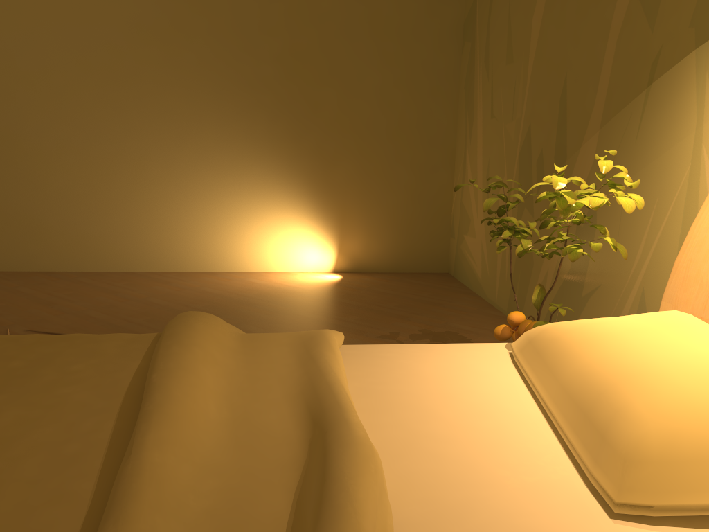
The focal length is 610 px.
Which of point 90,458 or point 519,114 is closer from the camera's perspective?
point 90,458

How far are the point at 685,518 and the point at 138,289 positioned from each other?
11.4ft

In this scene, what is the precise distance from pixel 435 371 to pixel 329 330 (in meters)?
0.30

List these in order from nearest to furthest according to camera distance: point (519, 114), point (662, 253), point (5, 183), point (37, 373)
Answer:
point (37, 373) < point (662, 253) < point (519, 114) < point (5, 183)

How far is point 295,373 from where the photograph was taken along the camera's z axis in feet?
4.53

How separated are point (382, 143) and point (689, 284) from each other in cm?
296

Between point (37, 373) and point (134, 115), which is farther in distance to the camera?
point (134, 115)

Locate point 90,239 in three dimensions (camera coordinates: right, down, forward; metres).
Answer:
(-1.85, -0.19, 4.30)

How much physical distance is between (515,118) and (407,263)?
1.54m

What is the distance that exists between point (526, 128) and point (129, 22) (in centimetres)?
268

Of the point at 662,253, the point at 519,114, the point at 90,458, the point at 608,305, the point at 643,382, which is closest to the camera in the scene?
the point at 90,458

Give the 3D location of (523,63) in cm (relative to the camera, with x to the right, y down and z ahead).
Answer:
(91, -109, 331)

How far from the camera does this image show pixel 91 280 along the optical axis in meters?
4.06

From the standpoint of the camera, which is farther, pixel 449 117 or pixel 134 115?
pixel 449 117

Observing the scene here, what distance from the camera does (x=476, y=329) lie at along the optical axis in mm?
3244

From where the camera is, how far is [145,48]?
410 cm

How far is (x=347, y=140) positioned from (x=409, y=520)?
12.2 ft

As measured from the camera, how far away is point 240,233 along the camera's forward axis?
443 cm

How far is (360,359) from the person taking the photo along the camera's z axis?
161cm

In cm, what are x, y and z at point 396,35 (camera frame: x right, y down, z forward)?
(29, -161, 430)

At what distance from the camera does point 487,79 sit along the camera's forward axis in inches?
152

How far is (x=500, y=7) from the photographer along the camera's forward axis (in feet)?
12.0

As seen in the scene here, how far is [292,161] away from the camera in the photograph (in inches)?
172
